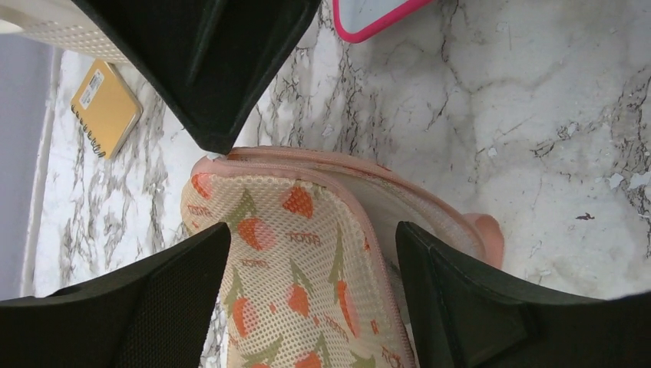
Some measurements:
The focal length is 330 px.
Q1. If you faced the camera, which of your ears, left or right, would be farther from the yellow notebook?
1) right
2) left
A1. 2) left

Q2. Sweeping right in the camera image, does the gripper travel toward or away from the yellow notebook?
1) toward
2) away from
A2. 2) away from

